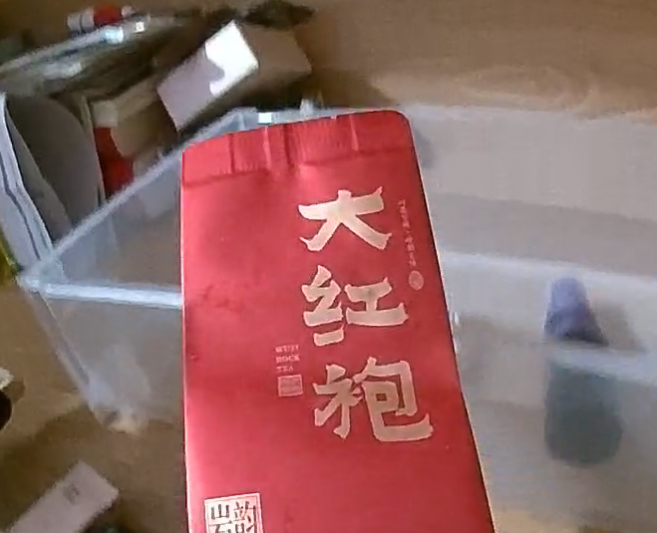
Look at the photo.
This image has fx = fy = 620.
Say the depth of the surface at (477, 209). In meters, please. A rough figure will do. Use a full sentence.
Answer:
The distance from the camera to the surface at (477, 209) is 0.30 m.
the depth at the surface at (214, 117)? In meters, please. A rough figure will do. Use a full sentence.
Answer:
Seen from the camera, the surface at (214, 117) lies at a depth of 0.39 m.
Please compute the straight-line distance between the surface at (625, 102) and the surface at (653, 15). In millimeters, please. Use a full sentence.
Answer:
The segment joining the surface at (625, 102) and the surface at (653, 15) has a length of 60 mm.
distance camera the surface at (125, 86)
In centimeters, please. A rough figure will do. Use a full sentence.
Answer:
From the viewpoint of this photo, the surface at (125, 86) is 37 cm away.
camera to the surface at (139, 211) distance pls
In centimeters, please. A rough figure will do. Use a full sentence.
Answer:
Seen from the camera, the surface at (139, 211) lies at a depth of 27 cm.
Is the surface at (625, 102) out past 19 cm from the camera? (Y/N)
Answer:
Y
